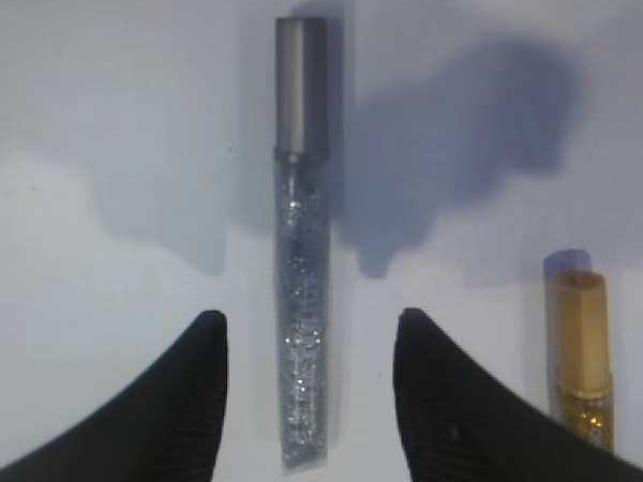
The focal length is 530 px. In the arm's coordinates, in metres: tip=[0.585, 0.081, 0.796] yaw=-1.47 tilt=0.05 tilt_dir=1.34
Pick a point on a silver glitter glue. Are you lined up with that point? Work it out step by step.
Silver glitter glue: at (303, 288)
Spot straight below the gripper: (314, 293)
Offset right in the picture ≈ -0.003 m
Offset up in the picture ≈ 0.001 m
Picture right, in the arm's axes = (cos(yaw), sin(yaw)) = (cos(-1.47), sin(-1.47)) = (0.101, -0.995)
Picture up, in the arm's axes = (-sin(yaw), cos(yaw)) = (0.995, 0.101)
Move = offset right × picture right + offset up × picture up = -0.003 × (0.101, -0.995) + 0.001 × (0.995, 0.101) = (0.001, 0.003) m
Target = tip + move = (0.585, 0.081) + (0.001, 0.003) = (0.586, 0.084) m
Length of the move = √(0.001² + 0.003²) = 0.003 m
Lined up (within 0.02 m)? 0.003 < 0.02, so yes
